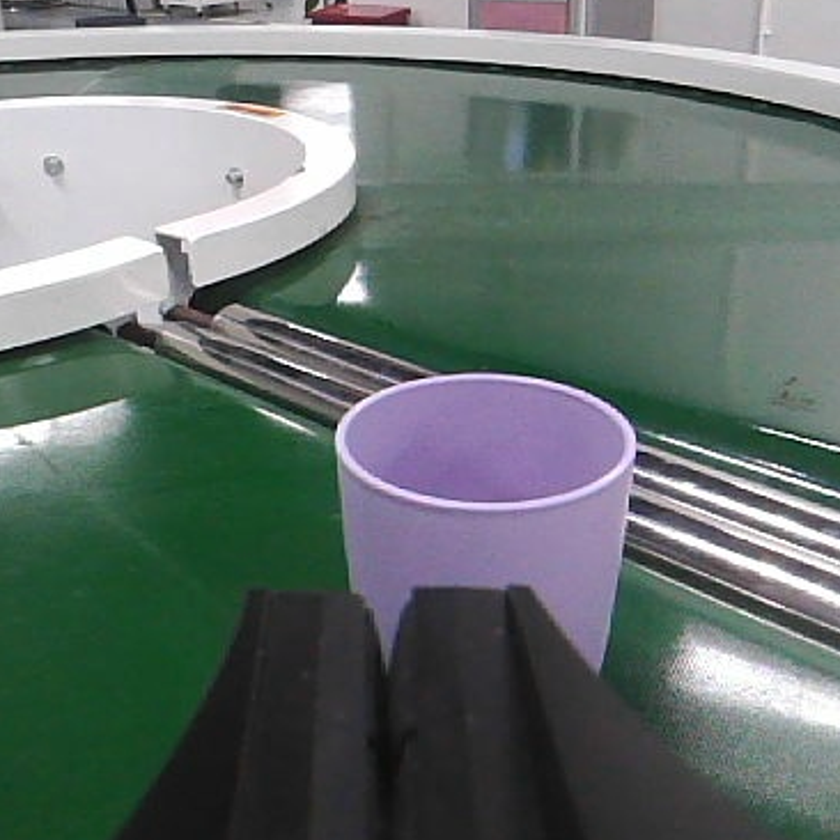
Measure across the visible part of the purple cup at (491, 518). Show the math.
Real span ≈ 7.0 cm
Endpoints: (344, 507), (625, 528)
Apparent span = √((625 − 344)² + (528 − 507)²) = 282 px
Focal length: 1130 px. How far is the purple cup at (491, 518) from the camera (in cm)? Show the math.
Distance from the camera = focal length × real span ÷ apparent span = 1130 × 7.0 ÷ 282 = 28.0 cm
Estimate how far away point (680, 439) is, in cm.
50.3
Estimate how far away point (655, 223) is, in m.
0.80
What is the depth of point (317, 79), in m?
1.39
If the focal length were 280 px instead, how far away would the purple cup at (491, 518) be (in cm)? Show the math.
Distance from the camera = focal length × real span ÷ apparent span = 280 × 7.0 ÷ 282 = 7.0 cm
